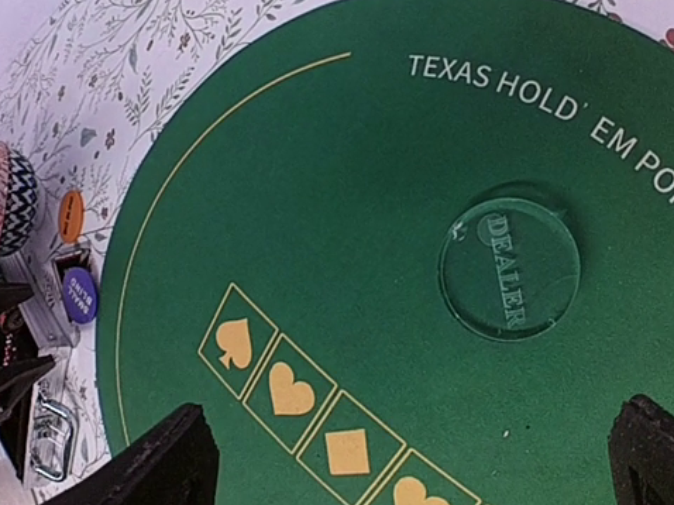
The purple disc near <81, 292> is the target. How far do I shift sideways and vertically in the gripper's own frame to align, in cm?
To center the purple disc near <81, 292> on the tool axis, the gripper moves 26.4 cm to the left and 12.6 cm down.

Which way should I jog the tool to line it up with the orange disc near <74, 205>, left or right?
Pretty sure it's left.

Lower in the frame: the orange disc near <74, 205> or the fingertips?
The fingertips are lower in the frame.

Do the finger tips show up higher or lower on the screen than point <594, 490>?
In the image, the finger tips appear higher than point <594, 490>.

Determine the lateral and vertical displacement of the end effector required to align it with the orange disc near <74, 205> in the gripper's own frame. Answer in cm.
The sideways and vertical offset from the gripper's axis to the orange disc near <74, 205> is 29.1 cm to the left and 7.6 cm down.

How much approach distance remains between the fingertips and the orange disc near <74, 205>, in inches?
Around 9.8 in forward.

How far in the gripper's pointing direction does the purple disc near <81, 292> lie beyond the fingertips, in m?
The purple disc near <81, 292> is 0.193 m ahead.

